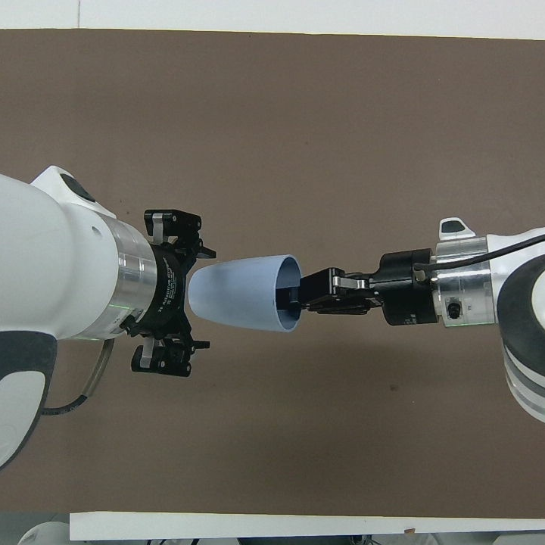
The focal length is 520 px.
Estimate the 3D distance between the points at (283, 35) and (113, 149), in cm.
35.0
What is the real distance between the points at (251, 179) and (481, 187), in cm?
38.8
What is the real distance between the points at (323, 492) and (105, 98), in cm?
74.7
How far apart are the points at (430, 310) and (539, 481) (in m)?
0.509
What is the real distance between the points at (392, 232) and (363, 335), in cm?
17.7
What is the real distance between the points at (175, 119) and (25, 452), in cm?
59.2
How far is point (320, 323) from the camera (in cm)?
84.4
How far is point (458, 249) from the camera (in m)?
0.482
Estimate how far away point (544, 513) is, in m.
0.816
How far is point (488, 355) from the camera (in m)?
0.843
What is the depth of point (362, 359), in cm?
84.0
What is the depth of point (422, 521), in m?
0.817
